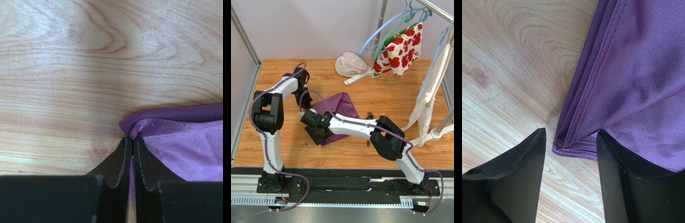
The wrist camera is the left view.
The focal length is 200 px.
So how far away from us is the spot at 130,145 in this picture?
11.9 centimeters

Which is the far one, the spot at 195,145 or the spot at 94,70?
The spot at 195,145

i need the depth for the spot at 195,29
10.0 centimeters

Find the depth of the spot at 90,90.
12.4 centimeters

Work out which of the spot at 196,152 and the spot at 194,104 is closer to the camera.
The spot at 194,104

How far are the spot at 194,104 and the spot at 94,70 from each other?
7.1 centimeters

